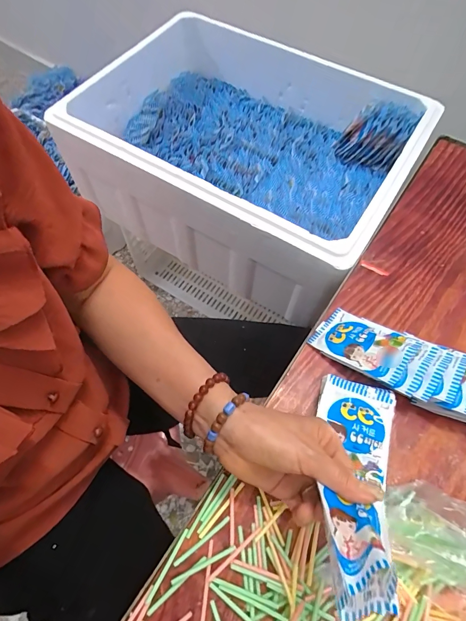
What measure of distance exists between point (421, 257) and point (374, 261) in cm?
6.4

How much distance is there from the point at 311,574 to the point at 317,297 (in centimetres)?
36.7

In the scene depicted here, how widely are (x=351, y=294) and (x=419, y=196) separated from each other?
225mm

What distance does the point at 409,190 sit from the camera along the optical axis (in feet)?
1.801

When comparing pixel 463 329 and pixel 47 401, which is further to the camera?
pixel 463 329

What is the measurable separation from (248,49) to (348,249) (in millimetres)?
552

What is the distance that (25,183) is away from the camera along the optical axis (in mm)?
237

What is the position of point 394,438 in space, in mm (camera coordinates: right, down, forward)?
(170, 134, 368)

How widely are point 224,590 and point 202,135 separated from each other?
0.759 m

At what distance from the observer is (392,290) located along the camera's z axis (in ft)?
1.494

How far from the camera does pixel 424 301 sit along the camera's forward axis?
0.453m

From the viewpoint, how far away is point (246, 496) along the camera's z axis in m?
0.338

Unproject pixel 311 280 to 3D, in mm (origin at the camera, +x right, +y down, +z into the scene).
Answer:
(120, -44, 534)

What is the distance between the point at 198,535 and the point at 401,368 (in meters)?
0.259

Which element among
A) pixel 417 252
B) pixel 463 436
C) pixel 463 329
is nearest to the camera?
pixel 463 436

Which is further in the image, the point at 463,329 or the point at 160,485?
the point at 160,485

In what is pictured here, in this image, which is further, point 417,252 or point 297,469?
point 417,252

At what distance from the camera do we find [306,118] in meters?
0.756

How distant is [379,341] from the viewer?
388 mm

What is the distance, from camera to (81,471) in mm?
381

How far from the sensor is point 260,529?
0.321m

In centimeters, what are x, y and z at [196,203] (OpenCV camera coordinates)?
(-5.5, -16.1, 53.4)

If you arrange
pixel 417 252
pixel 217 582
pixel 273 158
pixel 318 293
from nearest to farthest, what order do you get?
1. pixel 217 582
2. pixel 417 252
3. pixel 318 293
4. pixel 273 158
